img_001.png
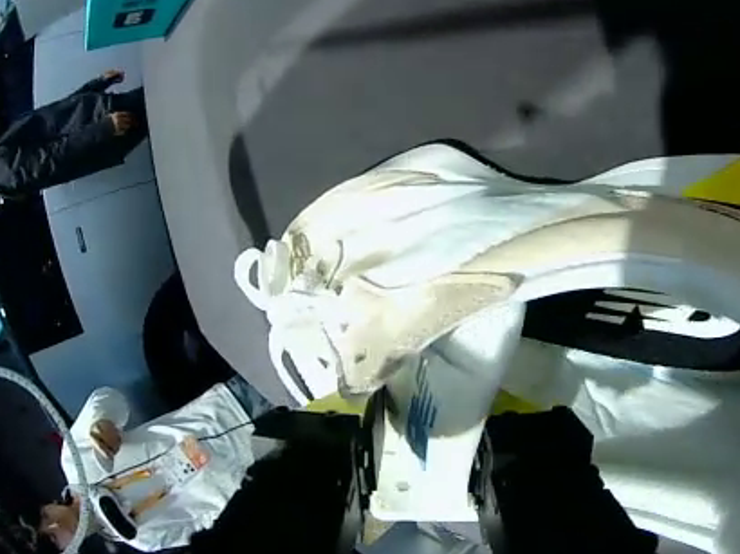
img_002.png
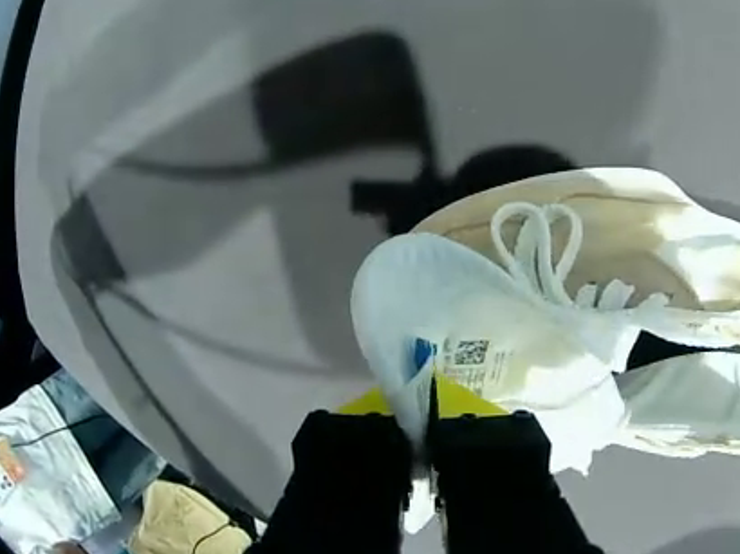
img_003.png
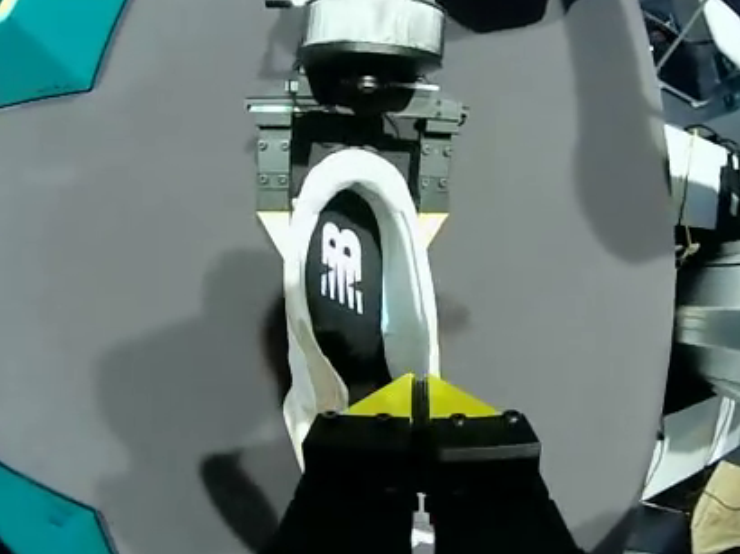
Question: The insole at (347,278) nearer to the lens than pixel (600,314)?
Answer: yes

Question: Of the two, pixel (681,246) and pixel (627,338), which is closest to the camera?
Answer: Pixel (627,338), I think.

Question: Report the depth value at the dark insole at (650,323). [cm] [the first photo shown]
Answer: That's 9.4 cm.

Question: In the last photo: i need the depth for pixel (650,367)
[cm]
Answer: Close to 32.1 cm.

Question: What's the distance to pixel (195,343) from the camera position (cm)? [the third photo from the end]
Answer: Depth: 242.0 cm.

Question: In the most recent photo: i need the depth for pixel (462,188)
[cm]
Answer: 29.5 cm or so.

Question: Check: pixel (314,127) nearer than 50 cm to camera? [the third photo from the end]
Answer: yes

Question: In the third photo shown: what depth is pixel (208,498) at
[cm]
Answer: Roughly 27.7 cm.

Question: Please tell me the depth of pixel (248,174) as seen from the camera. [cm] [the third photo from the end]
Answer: It's roughly 34.6 cm from the lens.

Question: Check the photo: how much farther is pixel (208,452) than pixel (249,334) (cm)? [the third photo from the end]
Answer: Roughly 47.4 cm farther from the camera.

